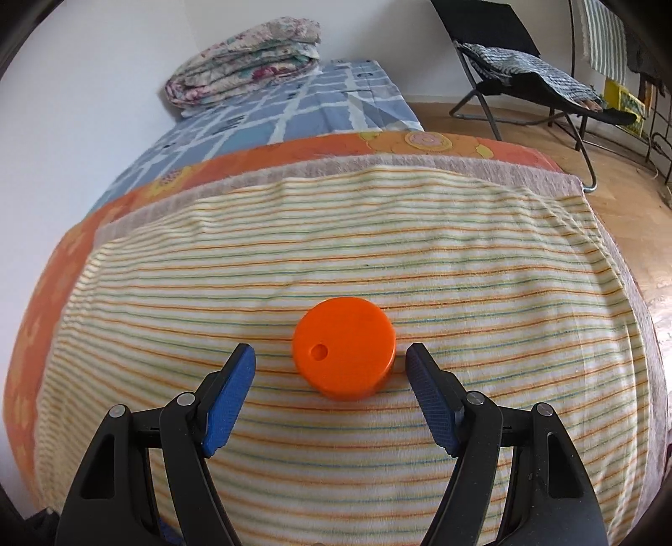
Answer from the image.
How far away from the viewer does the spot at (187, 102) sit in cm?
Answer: 86 cm
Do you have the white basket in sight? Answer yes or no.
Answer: no
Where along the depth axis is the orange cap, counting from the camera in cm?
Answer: 10 cm
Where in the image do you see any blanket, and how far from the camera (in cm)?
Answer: (336, 252), 16 cm
